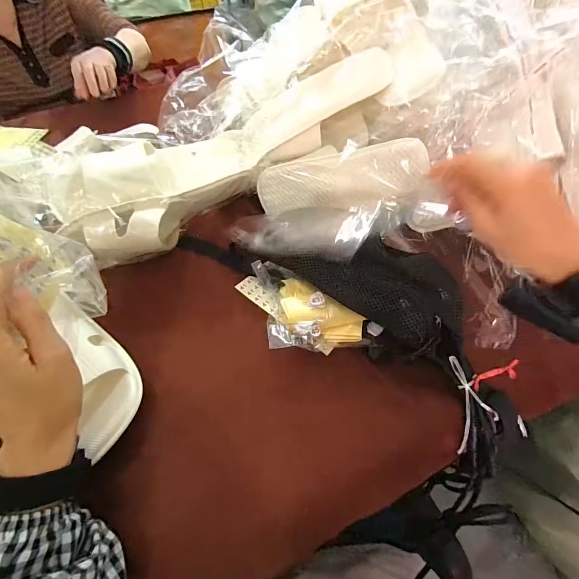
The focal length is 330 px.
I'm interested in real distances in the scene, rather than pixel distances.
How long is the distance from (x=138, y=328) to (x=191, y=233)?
18.4cm

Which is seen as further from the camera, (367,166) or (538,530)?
(538,530)

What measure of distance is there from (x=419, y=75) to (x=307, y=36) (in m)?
0.218

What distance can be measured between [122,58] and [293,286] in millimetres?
749

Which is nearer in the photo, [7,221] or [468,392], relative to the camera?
[7,221]

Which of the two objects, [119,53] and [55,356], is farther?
[119,53]

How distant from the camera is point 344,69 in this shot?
450 mm

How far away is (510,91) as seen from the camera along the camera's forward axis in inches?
14.72

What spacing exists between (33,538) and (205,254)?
1.201ft

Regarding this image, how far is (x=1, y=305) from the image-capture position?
0.211 metres

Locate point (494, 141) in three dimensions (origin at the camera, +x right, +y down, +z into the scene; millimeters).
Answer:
(244, -176, 392)

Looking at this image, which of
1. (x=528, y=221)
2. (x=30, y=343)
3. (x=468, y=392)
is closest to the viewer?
(x=30, y=343)

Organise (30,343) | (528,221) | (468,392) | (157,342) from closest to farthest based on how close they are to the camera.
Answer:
(30,343), (528,221), (468,392), (157,342)

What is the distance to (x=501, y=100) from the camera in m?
0.378

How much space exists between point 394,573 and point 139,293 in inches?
17.91

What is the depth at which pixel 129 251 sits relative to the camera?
0.421 metres

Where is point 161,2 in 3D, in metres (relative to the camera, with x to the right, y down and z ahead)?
(-0.732, -1.641, 1.891)

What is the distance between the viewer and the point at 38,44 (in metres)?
0.872

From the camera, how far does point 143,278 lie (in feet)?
1.524

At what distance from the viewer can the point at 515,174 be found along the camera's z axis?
0.854 ft

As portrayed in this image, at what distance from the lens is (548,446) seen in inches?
28.87

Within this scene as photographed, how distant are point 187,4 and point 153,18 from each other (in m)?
0.220

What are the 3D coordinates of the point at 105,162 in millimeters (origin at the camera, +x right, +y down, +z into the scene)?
(-244, -168, 438)
